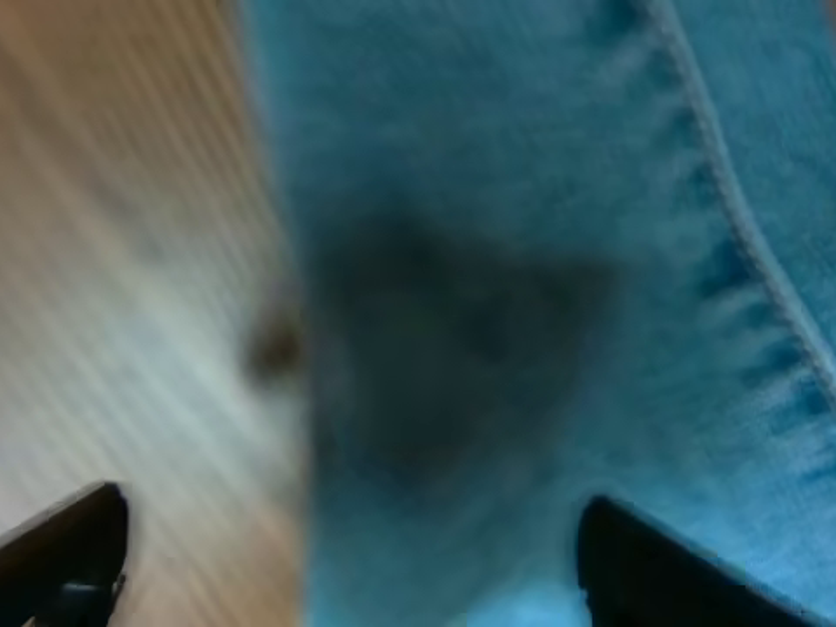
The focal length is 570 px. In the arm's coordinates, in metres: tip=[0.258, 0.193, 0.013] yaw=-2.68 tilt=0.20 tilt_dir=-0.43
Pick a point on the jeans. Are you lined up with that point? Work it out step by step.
Jeans: pixel (593, 188)
Going straight down, the gripper lands at: (366, 444)
Offset right in the image ≈ 0.038 m
Offset up in the image ≈ 0.052 m
Image right, in the arm's axes = (cos(yaw), sin(yaw)) = (cos(-2.68), sin(-2.68)) = (-0.895, -0.445)
Image up, in the arm's axes = (-sin(yaw), cos(yaw)) = (0.445, -0.895)
Move = offset right * image right + offset up * image up = 0.038 * (-0.895, -0.445) + 0.052 * (0.445, -0.895) = (-0.011, -0.063) m
Target = tip + move = (0.258, 0.193) + (-0.011, -0.063) = (0.247, 0.130) m
Distance to move = sqrt((-0.011)^2 + (-0.063)^2) = 0.064 m
Lined up (within 0.02 m)? 0.064 >= 0.02, so no
